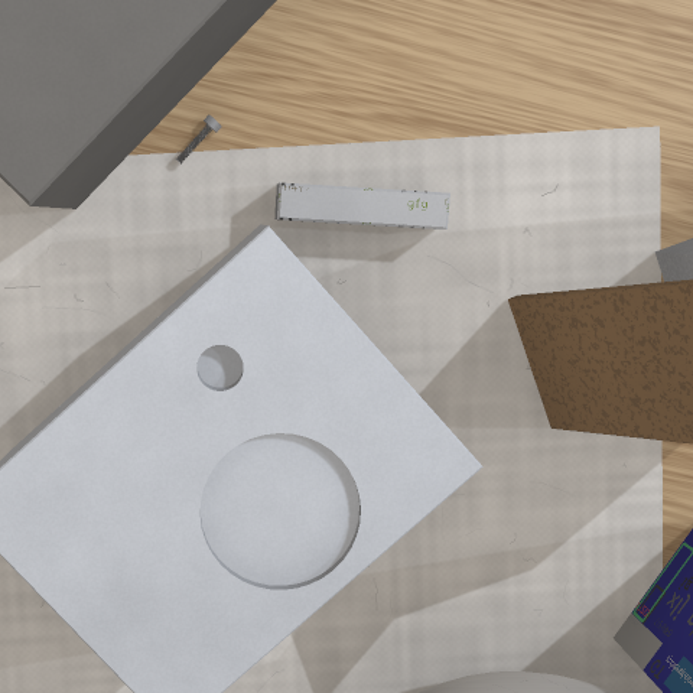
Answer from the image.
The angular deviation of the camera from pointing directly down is 9 degrees.
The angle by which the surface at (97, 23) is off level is 0 degrees.
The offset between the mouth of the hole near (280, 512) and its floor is 3 millimetres.
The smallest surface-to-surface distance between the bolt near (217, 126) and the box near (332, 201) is 25 millimetres.
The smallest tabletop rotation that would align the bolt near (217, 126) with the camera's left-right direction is 47 degrees.
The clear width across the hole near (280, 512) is 43 millimetres.
